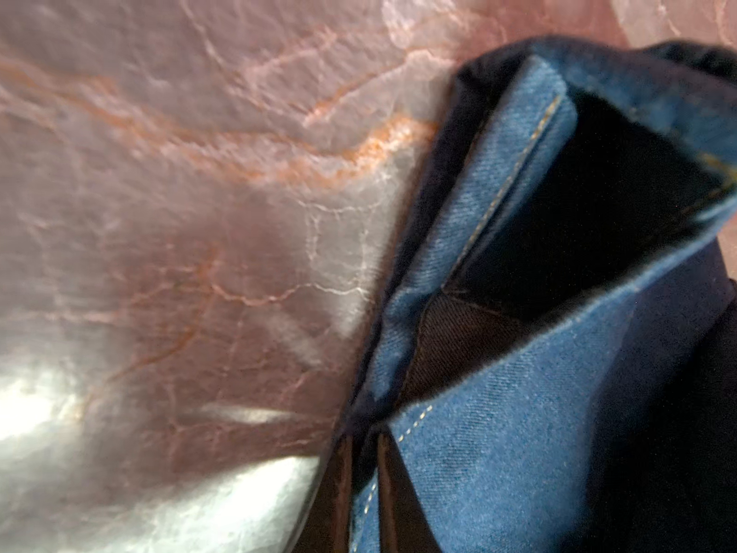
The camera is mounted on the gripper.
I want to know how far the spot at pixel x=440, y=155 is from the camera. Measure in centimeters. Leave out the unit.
8.9
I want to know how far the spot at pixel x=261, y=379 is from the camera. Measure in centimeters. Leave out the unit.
8.2
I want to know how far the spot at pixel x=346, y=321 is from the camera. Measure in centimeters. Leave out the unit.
9.0
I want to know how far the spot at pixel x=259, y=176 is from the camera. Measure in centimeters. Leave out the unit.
6.9
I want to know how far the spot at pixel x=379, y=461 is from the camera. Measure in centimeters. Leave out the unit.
8.3
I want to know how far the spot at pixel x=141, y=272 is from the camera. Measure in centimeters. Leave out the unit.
6.4
